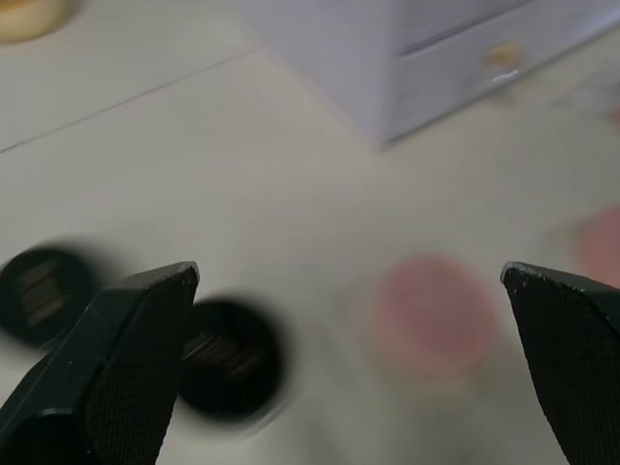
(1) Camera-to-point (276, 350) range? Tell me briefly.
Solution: I'd estimate 185 millimeters.
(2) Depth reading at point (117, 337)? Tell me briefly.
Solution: Roughly 63 millimeters.
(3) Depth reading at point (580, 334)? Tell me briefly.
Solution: Looks like 73 millimeters.
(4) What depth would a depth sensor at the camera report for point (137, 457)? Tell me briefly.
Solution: It's about 68 millimeters away.
